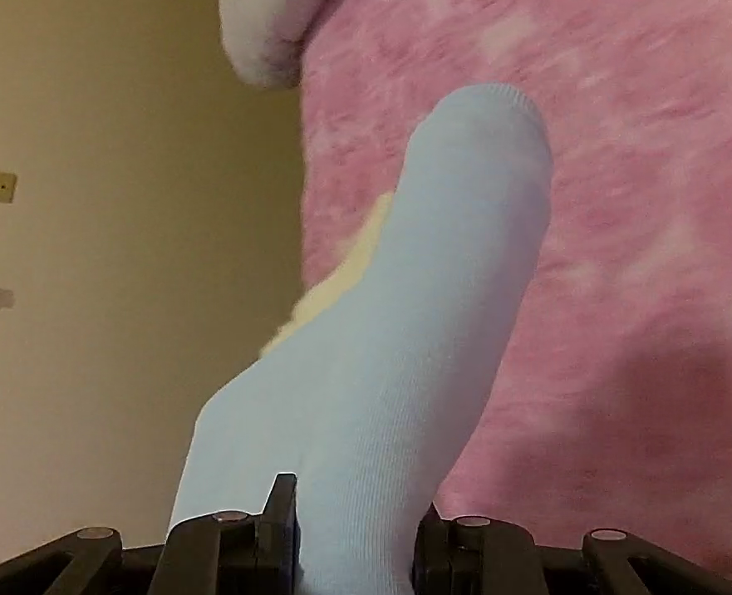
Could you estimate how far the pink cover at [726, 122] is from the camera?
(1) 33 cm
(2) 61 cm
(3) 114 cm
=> 1
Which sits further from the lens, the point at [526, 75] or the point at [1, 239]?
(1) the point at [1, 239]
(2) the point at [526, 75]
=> 1
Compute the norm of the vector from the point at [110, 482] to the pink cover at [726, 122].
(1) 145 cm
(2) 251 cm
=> 1
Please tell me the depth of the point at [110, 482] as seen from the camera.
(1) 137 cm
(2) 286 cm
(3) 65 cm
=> 1
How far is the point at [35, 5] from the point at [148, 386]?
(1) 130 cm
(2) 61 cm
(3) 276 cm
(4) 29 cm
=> 1
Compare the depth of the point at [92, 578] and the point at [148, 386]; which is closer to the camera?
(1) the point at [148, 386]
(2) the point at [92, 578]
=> 2
